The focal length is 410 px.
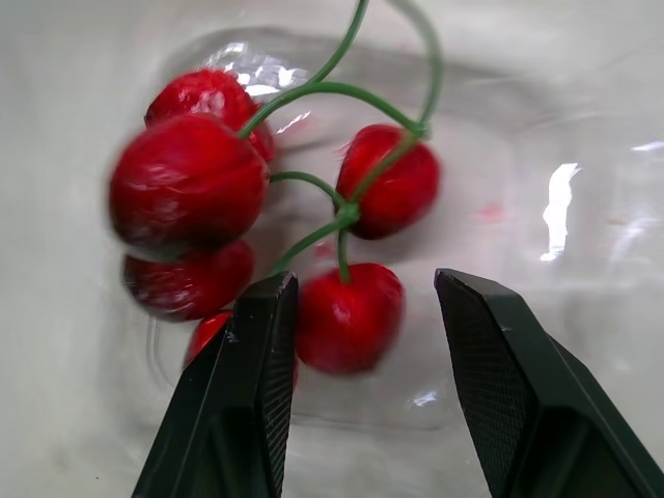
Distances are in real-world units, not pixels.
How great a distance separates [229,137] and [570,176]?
0.095 m

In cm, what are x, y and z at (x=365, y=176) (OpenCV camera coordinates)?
(0.7, -1.6, 9.0)

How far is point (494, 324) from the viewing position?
71mm

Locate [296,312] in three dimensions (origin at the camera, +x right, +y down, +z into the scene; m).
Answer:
(-0.009, 0.016, 0.103)

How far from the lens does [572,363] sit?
6.4cm

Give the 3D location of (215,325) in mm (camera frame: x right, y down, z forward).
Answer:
(-29, 18, 98)

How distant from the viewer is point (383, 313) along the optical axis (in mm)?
96

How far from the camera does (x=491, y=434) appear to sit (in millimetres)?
73

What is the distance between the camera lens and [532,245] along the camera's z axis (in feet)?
0.387

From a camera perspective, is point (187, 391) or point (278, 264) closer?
point (187, 391)

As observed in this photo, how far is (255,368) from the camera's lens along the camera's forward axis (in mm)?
65

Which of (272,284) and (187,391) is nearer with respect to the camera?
(187,391)

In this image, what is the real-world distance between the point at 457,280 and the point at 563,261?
0.136 ft

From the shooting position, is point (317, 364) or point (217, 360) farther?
point (317, 364)

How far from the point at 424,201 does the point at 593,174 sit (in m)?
0.058

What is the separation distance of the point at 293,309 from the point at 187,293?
25mm

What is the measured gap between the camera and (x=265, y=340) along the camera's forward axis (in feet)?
0.236

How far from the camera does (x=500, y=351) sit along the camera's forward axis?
0.222ft

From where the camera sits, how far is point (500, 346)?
0.222 feet

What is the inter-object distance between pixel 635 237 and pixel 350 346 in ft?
0.288

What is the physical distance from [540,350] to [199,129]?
2.83 inches
